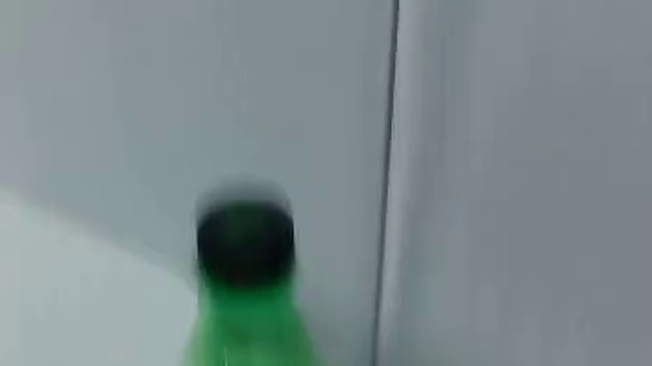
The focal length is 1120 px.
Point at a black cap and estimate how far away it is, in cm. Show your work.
Location: (244, 233)
Edges: (198, 240), (292, 240)
Apparent span = 292 − 198 = 94 px
True span ≈ 2.9 cm
Depth = focal length × true span ÷ apparent span = 1120 × 2.9 ÷ 94 = 34.6 cm
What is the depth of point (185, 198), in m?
0.675
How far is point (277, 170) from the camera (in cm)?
61.3
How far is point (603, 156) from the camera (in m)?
0.485
